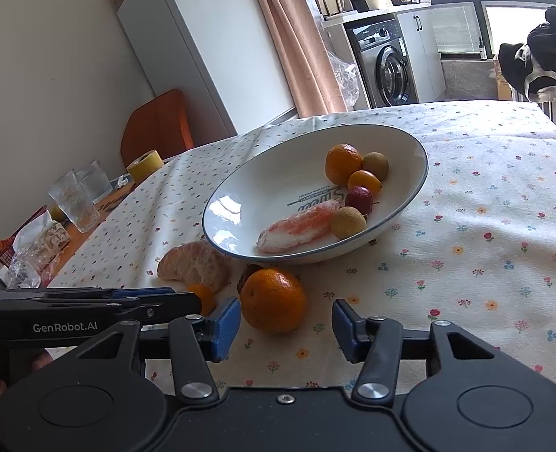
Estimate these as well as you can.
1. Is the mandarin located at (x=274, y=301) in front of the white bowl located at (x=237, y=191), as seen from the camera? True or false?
True.
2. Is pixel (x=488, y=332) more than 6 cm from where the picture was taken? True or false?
True.
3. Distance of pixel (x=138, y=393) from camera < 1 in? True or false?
False.
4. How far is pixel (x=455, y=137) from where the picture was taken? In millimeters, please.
290 mm.
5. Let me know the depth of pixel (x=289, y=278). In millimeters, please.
181 mm.
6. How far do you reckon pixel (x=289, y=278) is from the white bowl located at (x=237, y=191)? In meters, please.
0.159 m.
